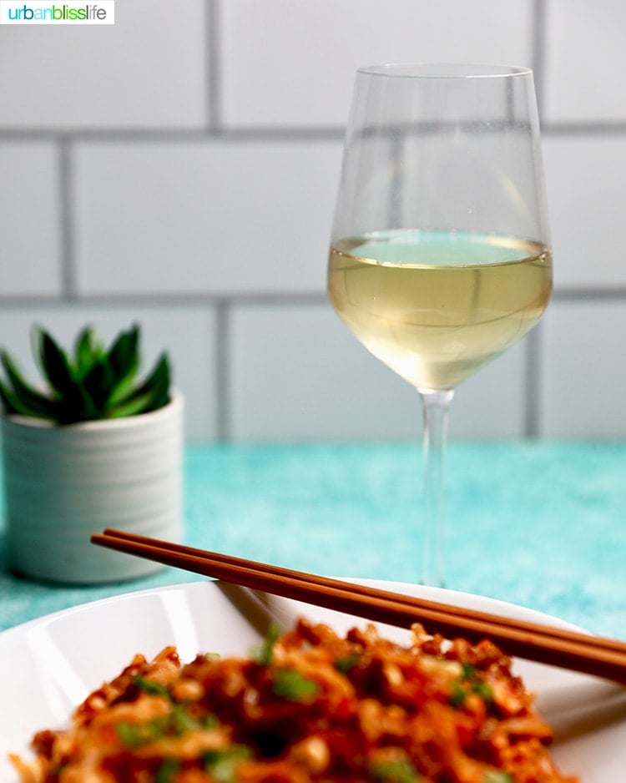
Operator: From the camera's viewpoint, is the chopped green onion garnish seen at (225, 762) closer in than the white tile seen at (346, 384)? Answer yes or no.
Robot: yes
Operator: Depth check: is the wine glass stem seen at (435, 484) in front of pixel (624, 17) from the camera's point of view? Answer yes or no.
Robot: yes
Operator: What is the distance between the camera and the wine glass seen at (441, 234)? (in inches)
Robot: 25.1
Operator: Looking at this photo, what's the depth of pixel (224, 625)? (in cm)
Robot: 56.0
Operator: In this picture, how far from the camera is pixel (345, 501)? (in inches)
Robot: 33.0
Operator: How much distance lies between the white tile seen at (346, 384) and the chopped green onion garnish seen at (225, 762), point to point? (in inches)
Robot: 20.2
